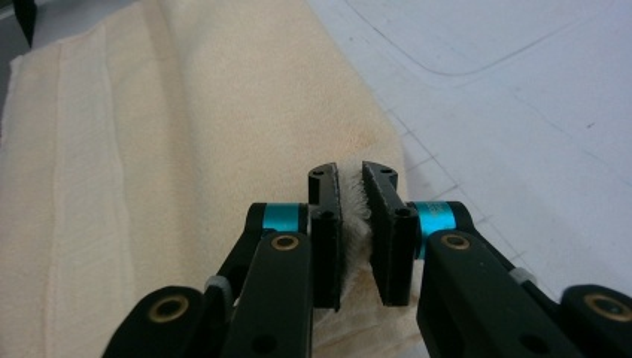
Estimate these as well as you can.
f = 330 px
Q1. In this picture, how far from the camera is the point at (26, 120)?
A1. I'd estimate 25.4cm.

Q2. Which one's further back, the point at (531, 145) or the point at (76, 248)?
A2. The point at (76, 248) is further.

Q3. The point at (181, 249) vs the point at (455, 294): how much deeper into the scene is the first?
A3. About 10.6cm.

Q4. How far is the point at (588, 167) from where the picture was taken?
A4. Its depth is about 14.3cm.

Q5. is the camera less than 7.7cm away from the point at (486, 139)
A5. No.

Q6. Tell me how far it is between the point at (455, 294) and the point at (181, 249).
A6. Around 14.2cm.

